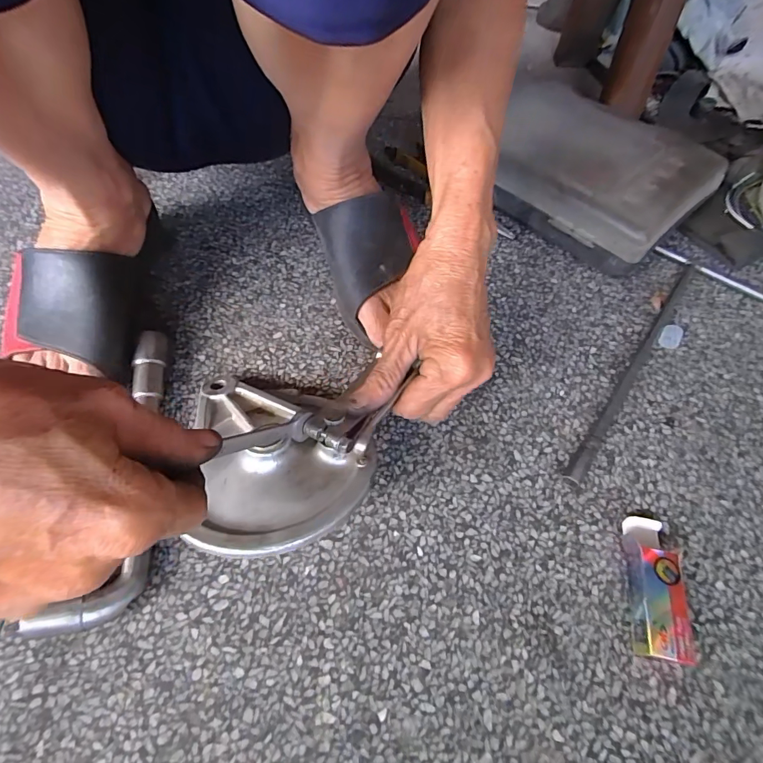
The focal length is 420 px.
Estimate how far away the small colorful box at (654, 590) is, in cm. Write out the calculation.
Endpoints: (649, 517), (665, 660)
Actual size ~ 9.4 cm
Apparent size = sqrt((665 - 649)**2 + (660 - 517)**2) = 144 px
Distance = focal length * actual size / apparent size = 420 * 9.4 / 144 = 27.4 cm
